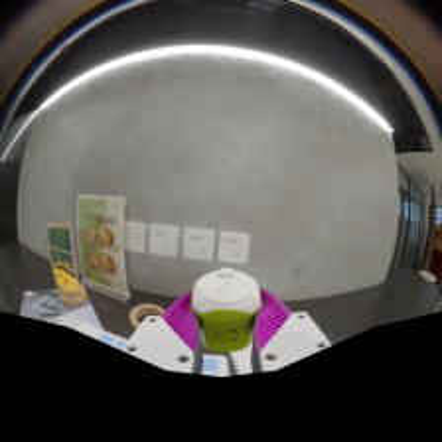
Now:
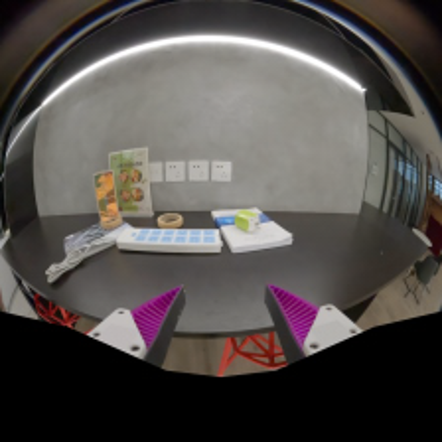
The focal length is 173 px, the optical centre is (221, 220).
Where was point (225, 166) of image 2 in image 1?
[240, 241]
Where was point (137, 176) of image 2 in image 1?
[107, 239]
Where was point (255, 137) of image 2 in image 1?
[286, 198]
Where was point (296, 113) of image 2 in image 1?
[337, 164]
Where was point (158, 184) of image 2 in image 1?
[139, 255]
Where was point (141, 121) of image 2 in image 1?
[123, 155]
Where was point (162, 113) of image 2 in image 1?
[154, 147]
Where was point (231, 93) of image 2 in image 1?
[257, 128]
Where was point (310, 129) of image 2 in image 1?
[351, 186]
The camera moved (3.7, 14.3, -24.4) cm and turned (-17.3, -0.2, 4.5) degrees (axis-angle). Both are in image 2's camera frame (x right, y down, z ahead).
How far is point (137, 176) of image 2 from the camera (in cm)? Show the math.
Match in image 1: (107, 239)
Lens distortion: too large to triangulate
Depth ≈ 66.6 cm
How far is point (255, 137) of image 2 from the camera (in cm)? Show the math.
Match in image 1: (286, 198)
Lens distortion: too large to triangulate
Depth ≈ 69.5 cm
